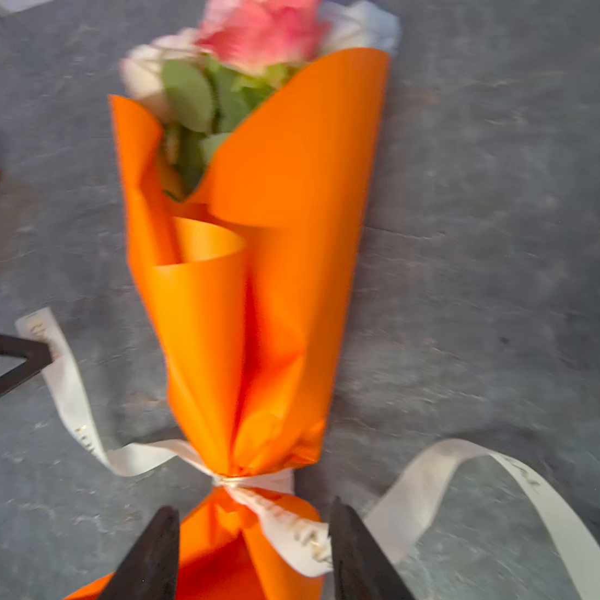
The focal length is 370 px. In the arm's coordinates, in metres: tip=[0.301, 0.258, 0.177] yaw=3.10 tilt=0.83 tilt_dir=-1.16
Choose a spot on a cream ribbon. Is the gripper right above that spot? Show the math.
Cream ribbon: at (399, 518)
Going straight down, the gripper lands at: (360, 461)
Gap right in the picture ≈ 0.022 m
Gap up in the picture ≈ -0.028 m
Picture right, in the arm's axes = (cos(yaw), sin(yaw)) = (cos(3.10), sin(3.10)) = (-0.999, 0.042)
Picture up, in the arm's axes = (-sin(yaw), cos(yaw)) = (-0.042, -0.999)
Move = gap right × picture right + gap up × picture up = 0.022 × (-0.999, 0.042) + (-0.028) × (-0.042, -0.999) = (-0.021, 0.029) m
New position = tip + move = (0.301, 0.258) + (-0.021, 0.029) = (0.280, 0.287) m
Distance to move = √((-0.021)² + 0.029²) = 0.036 m
Lined up (within 0.02 m)? 0.036 ≥ 0.02, so no
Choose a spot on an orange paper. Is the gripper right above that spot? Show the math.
Orange paper: at (239, 258)
Going straight down, the gripper lands at: (360, 461)
Gap right in the picture ≈ -0.035 m
Gap up in the picture ≈ 0.100 m
Picture right, in the arm's axes = (cos(yaw), sin(yaw)) = (cos(3.10), sin(3.10)) = (-0.999, 0.042)
Picture up, in the arm's axes = (-sin(yaw), cos(yaw)) = (-0.042, -0.999)
Move = gap right × picture right + gap up × picture up = -0.035 × (-0.999, 0.042) + 0.100 × (-0.042, -0.999) = (0.031, -0.101) m
New position = tip + move = (0.301, 0.258) + (0.031, -0.101) = (0.332, 0.157) m
Distance to move = √(0.031² + (-0.101)²) = 0.106 m
Lined up (within 0.02 m)? 0.106 ≥ 0.02, so no
